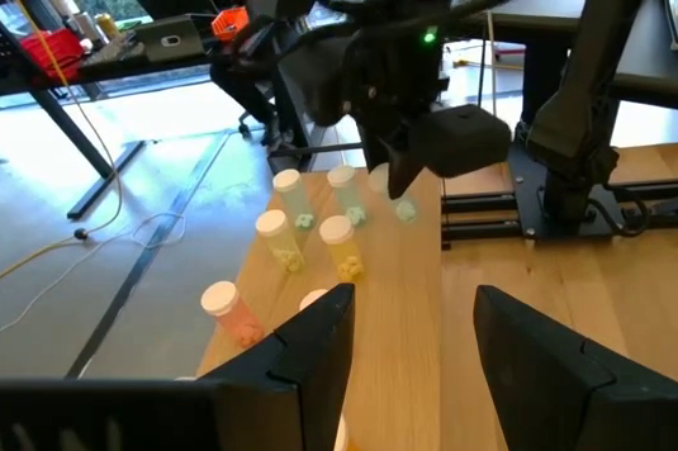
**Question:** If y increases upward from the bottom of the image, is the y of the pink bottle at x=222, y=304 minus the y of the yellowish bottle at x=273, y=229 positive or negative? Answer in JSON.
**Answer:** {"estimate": "negative"}

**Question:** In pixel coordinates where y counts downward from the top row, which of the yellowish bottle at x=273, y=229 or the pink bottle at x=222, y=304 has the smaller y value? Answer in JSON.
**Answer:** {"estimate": "the yellowish bottle"}

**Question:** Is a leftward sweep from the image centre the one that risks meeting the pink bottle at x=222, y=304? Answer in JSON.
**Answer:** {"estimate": "yes"}

